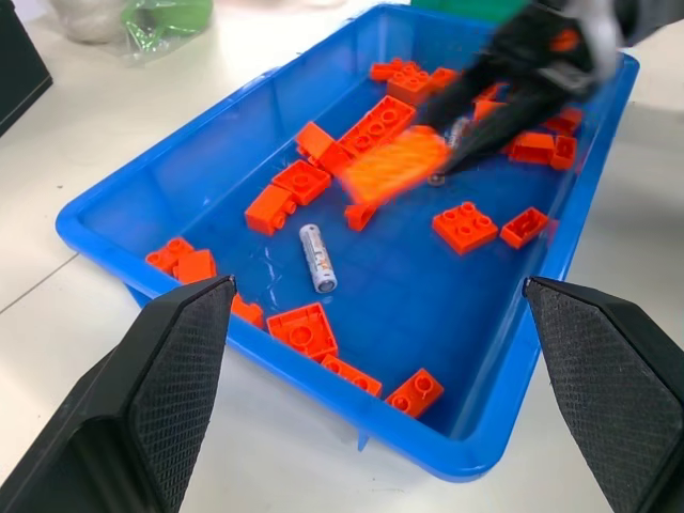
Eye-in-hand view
Give me the depth of the point at <572, 357>. Measure in inches.
Answer: 3.2in, roughly.
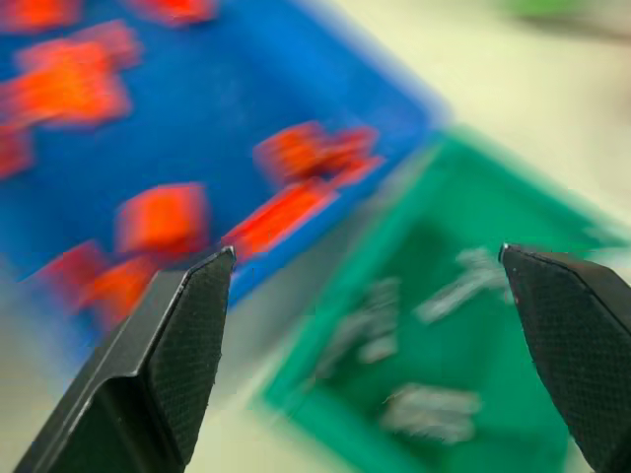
Give me the depth of the point at <545, 327>. Measure in inches.
Answer: 3.3in, roughly.
